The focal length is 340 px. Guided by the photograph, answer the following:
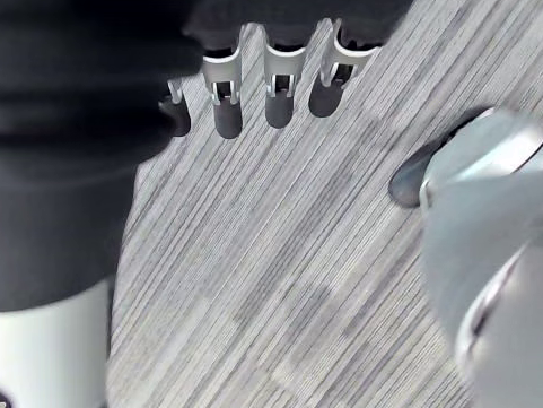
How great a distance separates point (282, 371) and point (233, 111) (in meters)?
0.520

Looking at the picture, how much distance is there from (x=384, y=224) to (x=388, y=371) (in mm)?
220

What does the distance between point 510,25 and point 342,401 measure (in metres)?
0.596

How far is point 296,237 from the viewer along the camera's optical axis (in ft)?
1.844

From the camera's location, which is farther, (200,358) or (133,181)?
(200,358)

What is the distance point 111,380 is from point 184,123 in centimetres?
65.6

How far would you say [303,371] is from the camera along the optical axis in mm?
565

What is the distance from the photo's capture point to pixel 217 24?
0.066m

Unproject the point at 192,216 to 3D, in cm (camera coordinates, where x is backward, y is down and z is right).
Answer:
(-60.4, 2.2, -14.2)

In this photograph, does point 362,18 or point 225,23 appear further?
point 362,18

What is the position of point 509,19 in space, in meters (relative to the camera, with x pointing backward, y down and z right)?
(-0.490, -0.252, 0.324)

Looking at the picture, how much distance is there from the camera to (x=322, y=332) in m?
0.557

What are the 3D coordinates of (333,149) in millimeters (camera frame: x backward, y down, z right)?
(-546, -86, 97)

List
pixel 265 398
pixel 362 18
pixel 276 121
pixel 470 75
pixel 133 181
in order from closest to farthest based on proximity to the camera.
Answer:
pixel 133 181 < pixel 362 18 < pixel 276 121 < pixel 470 75 < pixel 265 398

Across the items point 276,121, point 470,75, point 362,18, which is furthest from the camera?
point 470,75

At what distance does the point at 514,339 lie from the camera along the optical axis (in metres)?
0.224

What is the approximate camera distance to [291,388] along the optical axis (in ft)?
1.870

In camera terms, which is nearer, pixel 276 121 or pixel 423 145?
pixel 276 121

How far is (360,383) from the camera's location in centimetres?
54.7

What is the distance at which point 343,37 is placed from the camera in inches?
4.51

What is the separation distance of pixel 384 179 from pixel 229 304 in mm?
326

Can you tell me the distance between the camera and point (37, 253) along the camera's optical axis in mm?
54

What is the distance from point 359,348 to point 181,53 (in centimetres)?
56.9
